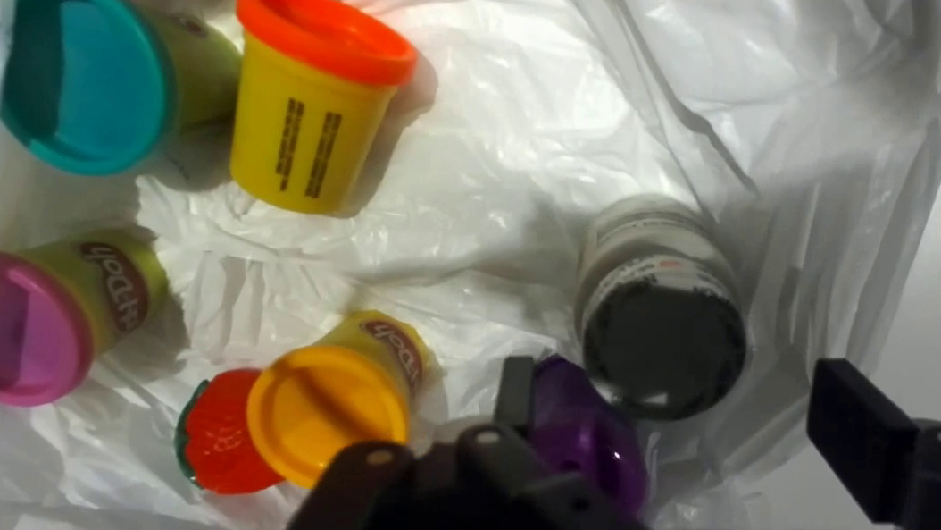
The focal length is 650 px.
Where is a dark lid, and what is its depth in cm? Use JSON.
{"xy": [663, 349], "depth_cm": 15.6}
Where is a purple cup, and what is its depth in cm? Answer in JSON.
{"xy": [596, 440], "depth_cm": 19.5}
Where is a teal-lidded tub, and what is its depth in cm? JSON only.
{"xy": [88, 81], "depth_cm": 17.5}
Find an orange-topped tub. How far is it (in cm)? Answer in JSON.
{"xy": [328, 412], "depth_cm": 20.6}
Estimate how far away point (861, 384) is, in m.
0.143
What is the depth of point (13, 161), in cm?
18.9
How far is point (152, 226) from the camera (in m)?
0.231
